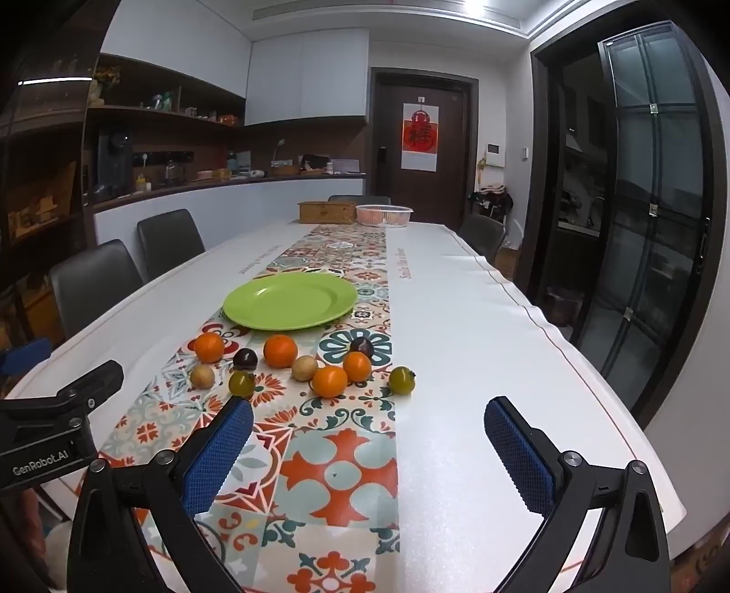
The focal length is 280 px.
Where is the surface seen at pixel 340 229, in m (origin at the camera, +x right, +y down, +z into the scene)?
(-0.118, -0.344, 1.107)

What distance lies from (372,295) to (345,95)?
2025 millimetres

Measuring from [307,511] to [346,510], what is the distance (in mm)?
28

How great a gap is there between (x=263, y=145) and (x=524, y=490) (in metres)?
2.76

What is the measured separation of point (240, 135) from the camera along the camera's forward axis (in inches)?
78.88

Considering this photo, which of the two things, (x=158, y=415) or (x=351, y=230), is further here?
(x=351, y=230)

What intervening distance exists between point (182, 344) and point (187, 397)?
0.12 meters

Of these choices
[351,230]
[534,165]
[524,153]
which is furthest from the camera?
[524,153]

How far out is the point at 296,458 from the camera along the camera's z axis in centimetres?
20.3

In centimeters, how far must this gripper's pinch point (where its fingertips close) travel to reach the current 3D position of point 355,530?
11.3

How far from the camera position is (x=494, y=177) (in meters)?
2.15

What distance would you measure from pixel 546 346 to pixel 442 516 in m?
0.32

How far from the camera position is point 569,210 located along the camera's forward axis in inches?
71.26

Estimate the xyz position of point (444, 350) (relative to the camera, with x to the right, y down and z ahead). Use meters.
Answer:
(0.098, 0.047, 0.358)

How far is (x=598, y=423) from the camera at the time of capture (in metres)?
0.22

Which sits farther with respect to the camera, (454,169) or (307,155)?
(454,169)

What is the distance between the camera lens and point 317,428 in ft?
0.78

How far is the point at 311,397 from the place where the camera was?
0.892 feet

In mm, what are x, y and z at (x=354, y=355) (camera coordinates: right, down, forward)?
(-16, 44, 295)

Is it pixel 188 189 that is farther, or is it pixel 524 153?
pixel 524 153

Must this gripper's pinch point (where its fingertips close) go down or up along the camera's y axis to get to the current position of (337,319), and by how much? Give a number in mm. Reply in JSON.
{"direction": "up", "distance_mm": 29}

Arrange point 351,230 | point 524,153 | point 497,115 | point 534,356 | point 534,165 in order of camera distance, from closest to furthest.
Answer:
point 534,356
point 351,230
point 534,165
point 524,153
point 497,115

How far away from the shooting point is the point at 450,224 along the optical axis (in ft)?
8.38

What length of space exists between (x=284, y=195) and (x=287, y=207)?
0.10 metres

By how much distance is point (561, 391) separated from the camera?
27.6 centimetres

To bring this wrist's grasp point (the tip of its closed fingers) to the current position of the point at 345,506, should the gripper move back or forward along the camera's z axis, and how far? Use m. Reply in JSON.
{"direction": "forward", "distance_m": 0.038}

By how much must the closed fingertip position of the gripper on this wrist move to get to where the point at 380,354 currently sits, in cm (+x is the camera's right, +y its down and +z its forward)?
(1.2, 1.3, 21.6)
